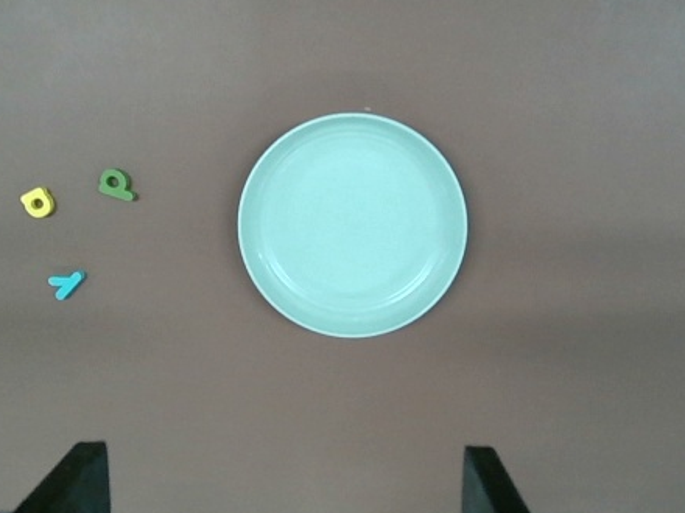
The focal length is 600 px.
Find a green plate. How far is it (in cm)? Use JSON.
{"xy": [352, 223], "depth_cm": 54.0}
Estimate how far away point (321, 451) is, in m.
0.60
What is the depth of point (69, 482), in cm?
12.7
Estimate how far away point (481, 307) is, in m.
0.56
